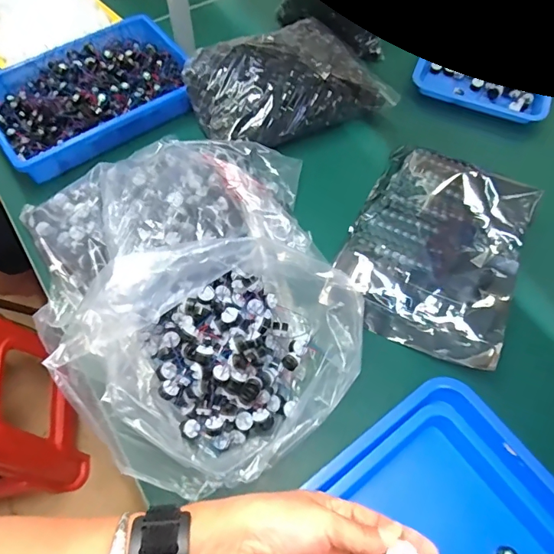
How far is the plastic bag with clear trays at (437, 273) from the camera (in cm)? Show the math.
Endpoints: (468, 163), (405, 346)
Actual span ≈ 29.3 cm
Span in pixels = √((468 − 405)² + (346 − 163)²) = 194 px
Focal length ≈ 440 px
Distance = focal length × actual span ÷ span in pixels = 440 × 29.3 ÷ 194 = 66.5 cm
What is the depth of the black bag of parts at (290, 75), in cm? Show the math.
Endpoints: (194, 112), (359, 57)
Actual span ≈ 31.4 cm
Span in pixels = √((359 − 194)² + (112 − 57)²) = 174 px
Distance = focal length × actual span ÷ span in pixels = 440 × 31.4 ÷ 174 = 79.4 cm
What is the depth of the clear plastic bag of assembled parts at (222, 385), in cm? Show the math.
Endpoints: (44, 365), (360, 365)
Actual span ≈ 37.7 cm
Span in pixels = 360 − 44 = 316 px
Distance = focal length × actual span ÷ span in pixels = 440 × 37.7 ÷ 316 = 52.5 cm
